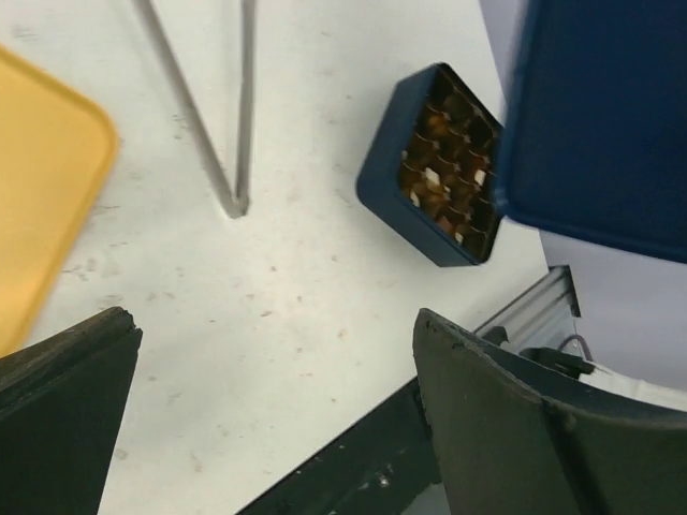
[request] From the camera's view, if the gripper moved a little rightward, would the space between it and the blue lid get larger or smaller?
[a] larger [b] smaller
[reply] [b]
[request] Does a leftward nudge carry the blue lid away from the centre or toward the centre of the image?
[a] toward the centre [b] away from the centre
[reply] [a]
